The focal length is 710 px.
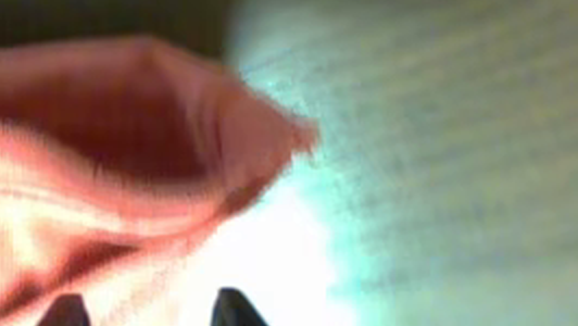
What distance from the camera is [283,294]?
169mm

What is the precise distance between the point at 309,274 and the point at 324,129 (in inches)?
1.39

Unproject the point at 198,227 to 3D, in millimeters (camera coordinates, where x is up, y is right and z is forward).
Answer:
(-12, -18, 137)

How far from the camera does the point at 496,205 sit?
0.163 meters

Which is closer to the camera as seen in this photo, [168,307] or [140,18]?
[140,18]

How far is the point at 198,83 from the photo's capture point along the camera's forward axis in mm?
129

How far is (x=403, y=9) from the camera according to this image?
145mm

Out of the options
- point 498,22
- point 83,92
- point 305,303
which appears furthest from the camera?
point 305,303

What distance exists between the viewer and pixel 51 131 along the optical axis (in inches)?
4.92

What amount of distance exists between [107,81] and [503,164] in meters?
0.084

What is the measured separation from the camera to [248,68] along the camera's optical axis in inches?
5.81

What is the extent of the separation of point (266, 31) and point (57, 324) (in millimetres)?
82

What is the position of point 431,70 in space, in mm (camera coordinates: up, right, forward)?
(19, 28, 150)

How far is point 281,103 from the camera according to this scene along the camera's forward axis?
15.1 centimetres

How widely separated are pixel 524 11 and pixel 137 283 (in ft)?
0.310

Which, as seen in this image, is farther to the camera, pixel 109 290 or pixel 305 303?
pixel 305 303

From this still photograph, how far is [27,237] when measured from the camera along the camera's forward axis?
0.426 feet

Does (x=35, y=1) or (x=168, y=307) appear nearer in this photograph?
(x=35, y=1)

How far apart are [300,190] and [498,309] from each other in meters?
0.052

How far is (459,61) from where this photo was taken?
0.150 m

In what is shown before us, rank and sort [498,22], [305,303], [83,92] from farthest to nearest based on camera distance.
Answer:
1. [305,303]
2. [498,22]
3. [83,92]

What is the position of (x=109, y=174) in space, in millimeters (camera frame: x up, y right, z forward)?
(-2, -33, 128)
